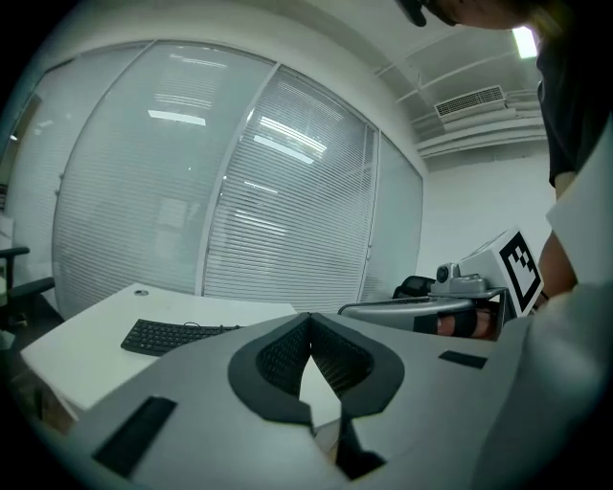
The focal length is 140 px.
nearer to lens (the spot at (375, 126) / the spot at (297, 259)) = spot at (297, 259)
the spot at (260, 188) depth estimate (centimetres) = 68.5
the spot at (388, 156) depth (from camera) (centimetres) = 114.7
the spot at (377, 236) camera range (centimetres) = 109.6
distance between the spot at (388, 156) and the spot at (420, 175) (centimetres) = 77.2
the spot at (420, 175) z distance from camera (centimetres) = 149.2
